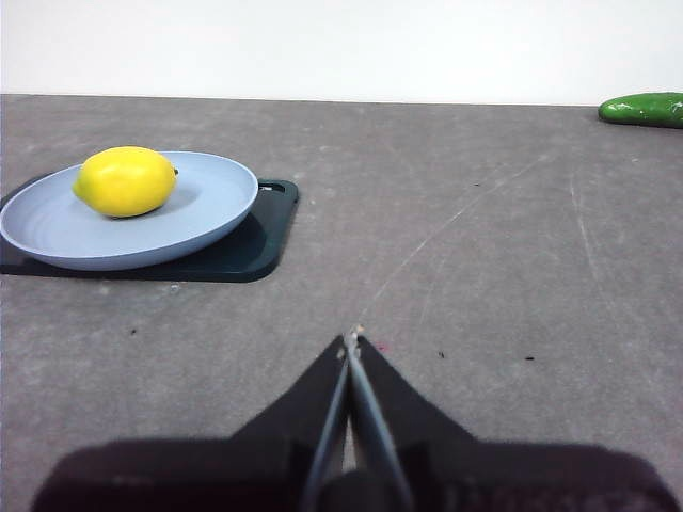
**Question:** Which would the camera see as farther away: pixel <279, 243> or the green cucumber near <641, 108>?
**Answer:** the green cucumber near <641, 108>

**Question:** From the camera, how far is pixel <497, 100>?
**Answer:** 0.722 meters

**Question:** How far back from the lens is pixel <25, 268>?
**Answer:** 0.362 meters

